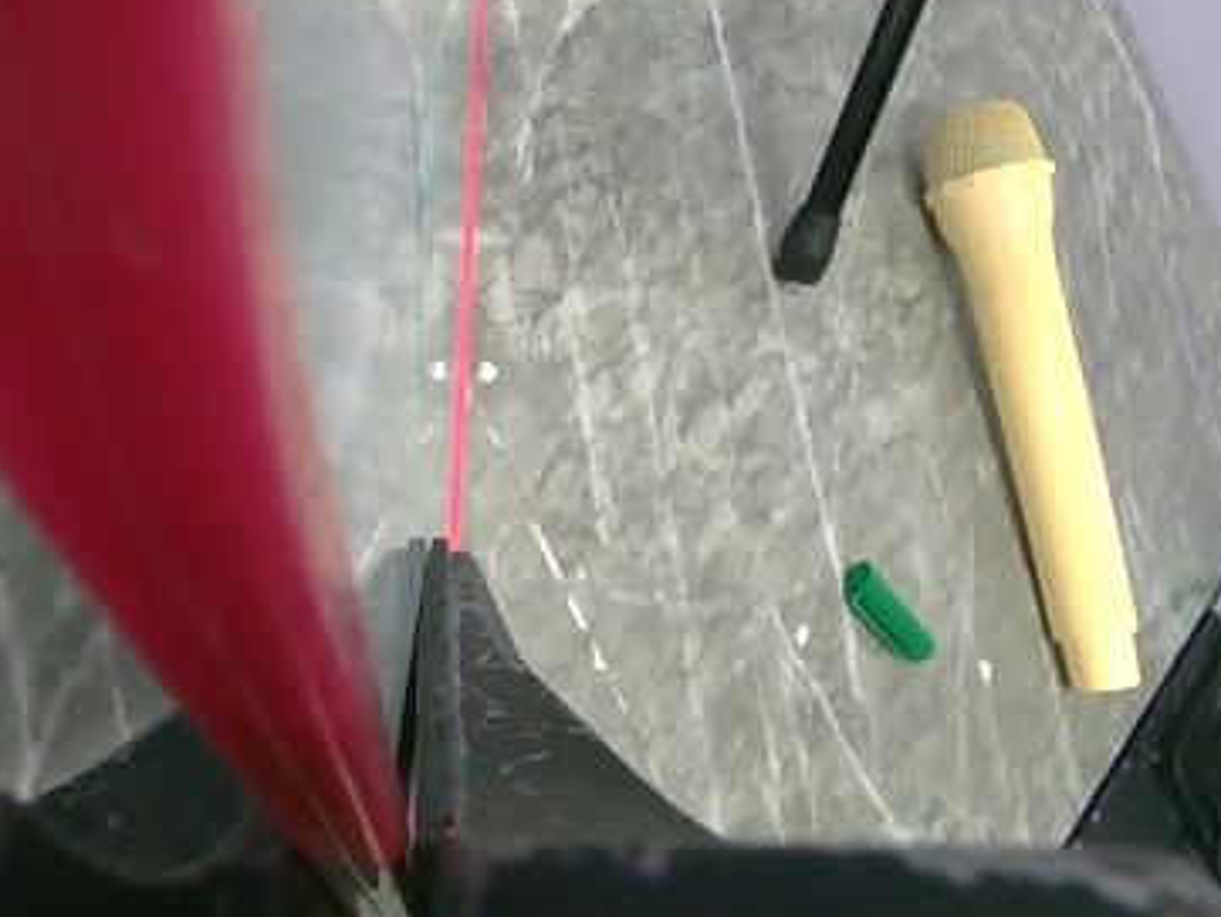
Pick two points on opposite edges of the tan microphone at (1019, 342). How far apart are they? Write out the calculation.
True span ≈ 23.0 cm
Edge pixels: (976, 105), (1083, 687)
Apparent span = sqrt((1083 - 976)^2 + (687 - 105)^2) = 592 px
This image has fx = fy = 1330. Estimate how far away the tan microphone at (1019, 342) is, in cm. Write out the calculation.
Distance from the camera = focal length * true span / apparent span = 1330 * 23.0 / 592 = 51.7 cm
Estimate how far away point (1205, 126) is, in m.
0.79
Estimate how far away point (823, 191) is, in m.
0.45
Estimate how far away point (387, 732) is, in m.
0.10
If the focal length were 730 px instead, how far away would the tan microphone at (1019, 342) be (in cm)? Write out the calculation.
Distance from the camera = focal length * true span / apparent span = 730 * 23.0 / 592 = 28.4 cm
